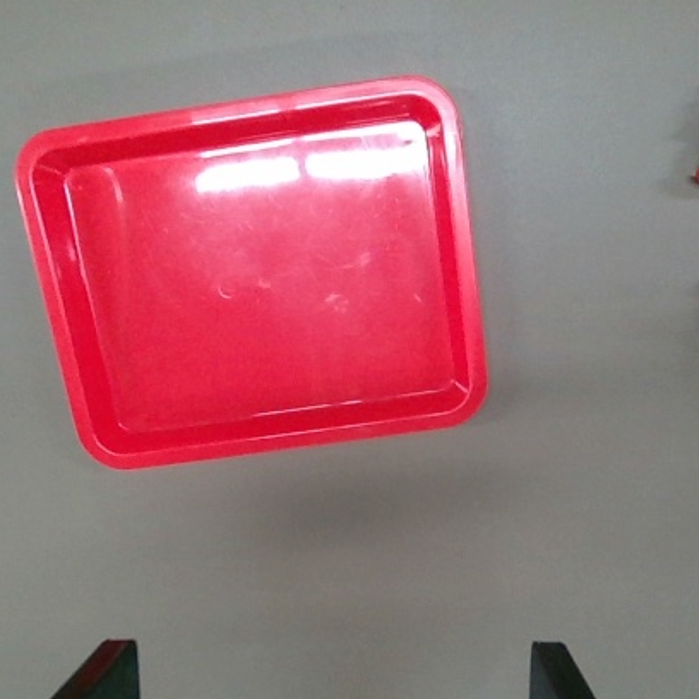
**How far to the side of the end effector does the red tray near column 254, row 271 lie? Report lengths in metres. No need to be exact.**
Left by 0.09 m.

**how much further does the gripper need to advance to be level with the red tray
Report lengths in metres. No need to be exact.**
About 0.37 m.

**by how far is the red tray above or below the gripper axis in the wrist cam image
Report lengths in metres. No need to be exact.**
Up by 0.14 m.

